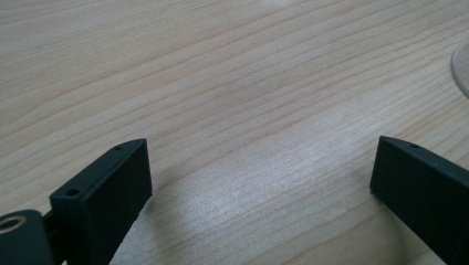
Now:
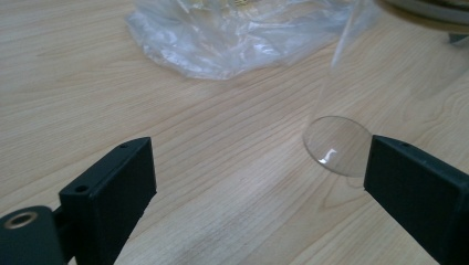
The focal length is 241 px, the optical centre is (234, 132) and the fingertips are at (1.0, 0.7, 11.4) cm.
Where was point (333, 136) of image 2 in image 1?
out of view
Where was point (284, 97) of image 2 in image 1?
[419, 6]
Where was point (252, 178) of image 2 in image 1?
[363, 116]
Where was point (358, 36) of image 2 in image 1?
out of view
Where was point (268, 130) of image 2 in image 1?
[390, 52]
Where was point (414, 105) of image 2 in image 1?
out of view
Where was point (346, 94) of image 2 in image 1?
out of view
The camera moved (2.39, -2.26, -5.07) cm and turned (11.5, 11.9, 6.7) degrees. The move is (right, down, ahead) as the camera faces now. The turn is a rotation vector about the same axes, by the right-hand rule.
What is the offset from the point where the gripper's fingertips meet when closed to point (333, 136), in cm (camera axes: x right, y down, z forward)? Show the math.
Match in image 1: out of view, so can't triangulate
Depth ≈ 16.1 cm
Right of the camera = (x - centre x) × depth / focal length = (333 - 234) × 16.1 / 241 = 6.6 cm
Down from the camera = (y - centre y) × depth / focal length = (136 - 132) × 16.1 / 241 = 0.3 cm
Offset = (right, down, depth) - fingertips = (6.6, 0.3, 16.1) - (1.0, 0.7, 11.4) = (5.6, -0.4, 4.7) cm
Is that point where the fingertips would close? no
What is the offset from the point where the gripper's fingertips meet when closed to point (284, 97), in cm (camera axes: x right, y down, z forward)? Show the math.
Match in image 1: (419, 6)
Lens distortion: small
Corrected for the turn = (419, 6) rotated by (-11.5, -11.9, -6.7) degrees = (329, 59)
Disparity in x = 329 - 284 = 45 px
Pixels from centre = 329 - 234 = 95 px
Depth = (focal length × move right - pixels from centre × move ahead) / disparity = (241 × 2.39 - 95 × (-5.07)) / 45 = (575.99 - (-481.65)) / 45 = 1057.64 / 45 = 23.5 cm
Right of the camera = (x - centre x) × depth / focal length = (284 - 234) × 23.5 / 241 = 4.9 cm
Down from the camera = (y - centre y) × depth / focal length = (97 - 132) × 23.5 / 241 = -3.4 cm
Offset = (right, down, depth) - fingertips = (4.9, -3.4, 23.5) - (1.0, 0.7, 11.4) = (3.9, -4.1, 12.1) cm
Is that point where the fingertips would close? no
